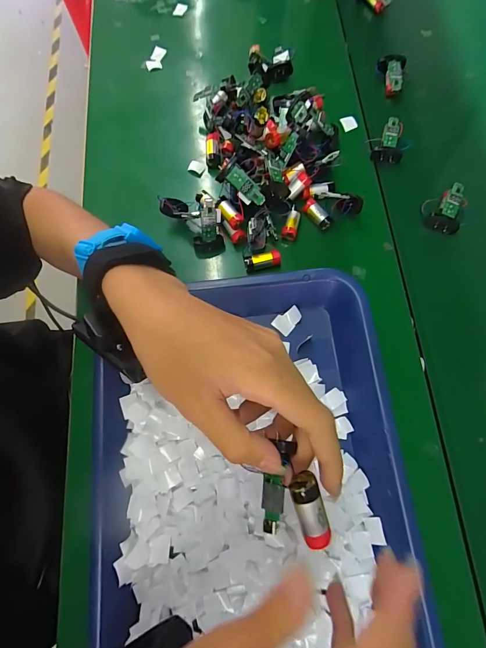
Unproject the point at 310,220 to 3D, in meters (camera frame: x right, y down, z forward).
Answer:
(0.073, -0.113, 0.374)

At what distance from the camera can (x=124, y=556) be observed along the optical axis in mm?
275

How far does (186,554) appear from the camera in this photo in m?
0.287

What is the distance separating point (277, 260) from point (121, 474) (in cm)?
24.6

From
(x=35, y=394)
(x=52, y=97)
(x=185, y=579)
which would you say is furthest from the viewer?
(x=52, y=97)

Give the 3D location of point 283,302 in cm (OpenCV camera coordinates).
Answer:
(4.0, -2.1, 33.8)

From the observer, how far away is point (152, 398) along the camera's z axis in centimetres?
31.6

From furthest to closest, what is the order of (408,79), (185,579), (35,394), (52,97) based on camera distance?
1. (52,97)
2. (408,79)
3. (35,394)
4. (185,579)

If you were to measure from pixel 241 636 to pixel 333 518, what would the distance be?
15.1 centimetres

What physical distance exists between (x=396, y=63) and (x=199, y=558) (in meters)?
0.574

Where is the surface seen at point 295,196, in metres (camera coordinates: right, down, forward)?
(0.057, -0.139, 0.376)

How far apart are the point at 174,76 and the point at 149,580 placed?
56.1 centimetres

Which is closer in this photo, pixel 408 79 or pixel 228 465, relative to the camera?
pixel 228 465

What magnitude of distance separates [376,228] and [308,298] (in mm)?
114

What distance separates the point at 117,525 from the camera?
28.1 cm

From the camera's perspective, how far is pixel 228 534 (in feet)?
0.933

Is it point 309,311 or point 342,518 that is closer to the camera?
point 342,518

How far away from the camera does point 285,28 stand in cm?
48.2

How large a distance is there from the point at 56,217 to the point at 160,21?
0.376 meters

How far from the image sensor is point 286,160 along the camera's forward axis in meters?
0.351

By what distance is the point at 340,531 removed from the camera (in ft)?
0.932

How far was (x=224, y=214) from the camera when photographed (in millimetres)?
354

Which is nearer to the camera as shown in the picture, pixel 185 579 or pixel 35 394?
pixel 185 579
